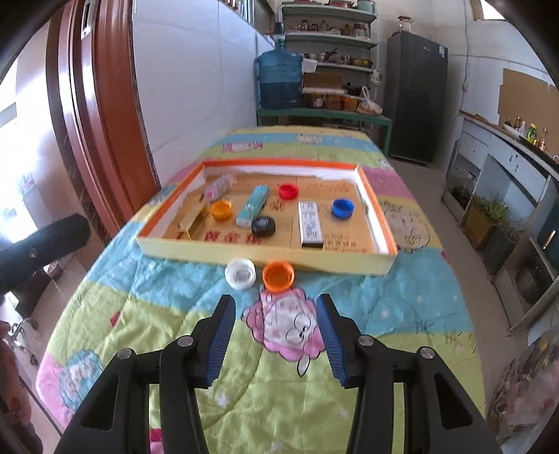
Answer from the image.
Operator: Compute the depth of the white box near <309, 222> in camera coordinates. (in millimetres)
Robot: 262 mm
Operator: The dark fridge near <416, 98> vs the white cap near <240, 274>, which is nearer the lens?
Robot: the white cap
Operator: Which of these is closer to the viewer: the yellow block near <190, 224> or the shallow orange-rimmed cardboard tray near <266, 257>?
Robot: the shallow orange-rimmed cardboard tray
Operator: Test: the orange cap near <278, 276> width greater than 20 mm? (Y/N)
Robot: Y
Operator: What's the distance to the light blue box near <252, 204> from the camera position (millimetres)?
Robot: 291 mm
